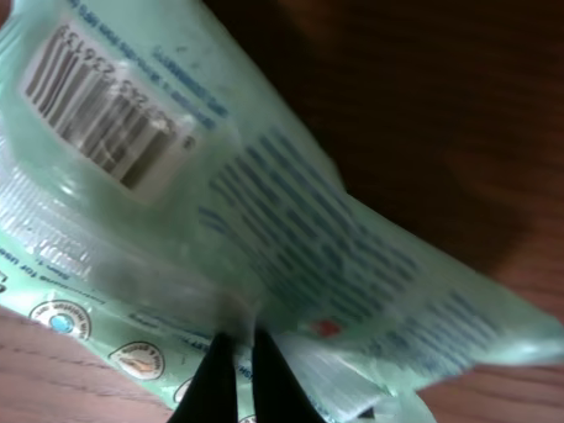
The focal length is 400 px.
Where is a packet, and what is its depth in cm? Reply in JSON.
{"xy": [146, 174], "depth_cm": 8.5}
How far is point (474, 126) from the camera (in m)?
0.09
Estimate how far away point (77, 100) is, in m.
0.08
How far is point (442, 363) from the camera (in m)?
0.11
